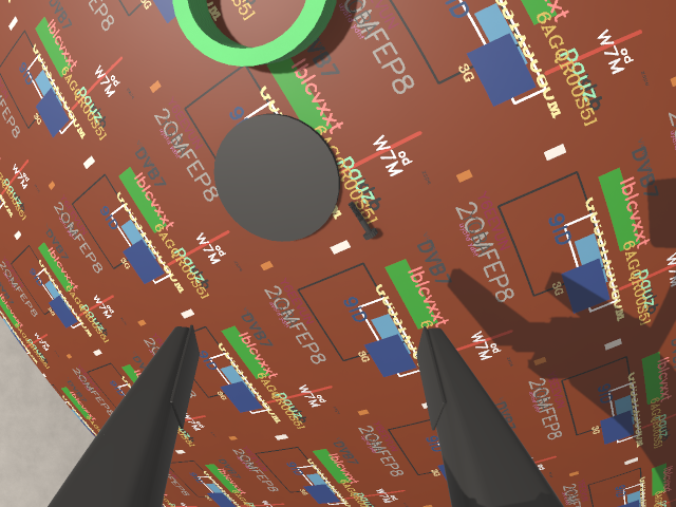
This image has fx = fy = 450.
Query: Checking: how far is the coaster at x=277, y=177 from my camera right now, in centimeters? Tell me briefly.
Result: The camera sees the coaster at x=277, y=177 at a depth of 28.5 cm.
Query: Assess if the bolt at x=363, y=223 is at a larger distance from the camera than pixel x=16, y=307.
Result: No.
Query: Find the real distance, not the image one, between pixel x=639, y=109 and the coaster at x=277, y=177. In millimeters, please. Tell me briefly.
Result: The straight-line distance between pixel x=639, y=109 and the coaster at x=277, y=177 is 234 mm.
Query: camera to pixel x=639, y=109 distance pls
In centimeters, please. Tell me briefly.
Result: Seen from the camera, pixel x=639, y=109 lies at a depth of 21.6 cm.
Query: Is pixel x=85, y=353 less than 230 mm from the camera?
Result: No.
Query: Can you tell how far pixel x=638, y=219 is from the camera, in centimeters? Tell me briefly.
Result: The depth of pixel x=638, y=219 is 24.4 cm.
